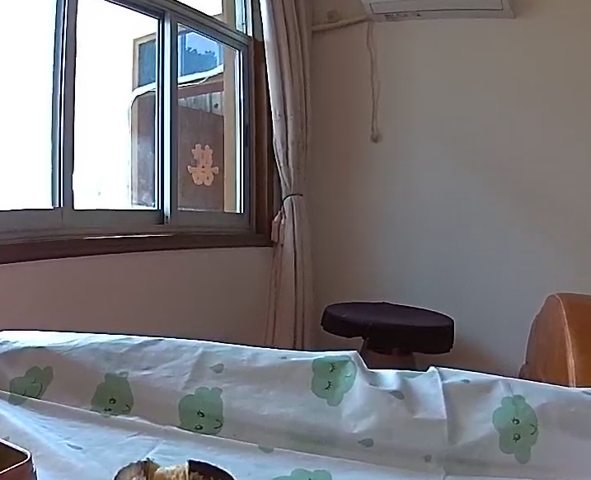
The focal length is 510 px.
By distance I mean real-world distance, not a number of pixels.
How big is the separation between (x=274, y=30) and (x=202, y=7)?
36.6 centimetres

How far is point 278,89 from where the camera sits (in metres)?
2.41

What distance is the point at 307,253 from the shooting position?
2540 mm

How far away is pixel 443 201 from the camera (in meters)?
2.49

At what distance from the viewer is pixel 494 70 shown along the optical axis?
2.36 metres

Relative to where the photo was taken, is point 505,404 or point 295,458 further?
point 505,404

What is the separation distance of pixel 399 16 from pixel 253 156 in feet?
3.80

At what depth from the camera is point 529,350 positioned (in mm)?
1887

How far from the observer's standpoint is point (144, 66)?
6.326 ft

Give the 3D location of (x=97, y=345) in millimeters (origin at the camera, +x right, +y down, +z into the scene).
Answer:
(-204, 107, 486)

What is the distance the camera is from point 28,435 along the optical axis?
14.04 inches

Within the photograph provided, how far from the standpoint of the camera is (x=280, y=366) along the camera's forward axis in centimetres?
46.0

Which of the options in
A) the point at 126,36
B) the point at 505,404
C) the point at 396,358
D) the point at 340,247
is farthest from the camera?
the point at 340,247

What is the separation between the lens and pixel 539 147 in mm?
2275

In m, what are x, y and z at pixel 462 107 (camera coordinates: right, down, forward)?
(0.866, -0.702, 2.440)

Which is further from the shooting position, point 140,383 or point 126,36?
point 126,36

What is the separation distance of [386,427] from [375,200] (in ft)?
7.51

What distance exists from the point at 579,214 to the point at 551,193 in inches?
6.77

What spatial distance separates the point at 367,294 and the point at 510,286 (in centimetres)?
75.6

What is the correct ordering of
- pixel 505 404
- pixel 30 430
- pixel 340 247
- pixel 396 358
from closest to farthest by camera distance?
1. pixel 30 430
2. pixel 505 404
3. pixel 396 358
4. pixel 340 247

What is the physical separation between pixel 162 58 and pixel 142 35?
0.13 metres

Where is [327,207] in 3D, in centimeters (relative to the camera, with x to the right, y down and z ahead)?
(17.5, -17.8, 273.1)

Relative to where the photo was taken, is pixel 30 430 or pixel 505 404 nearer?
pixel 30 430
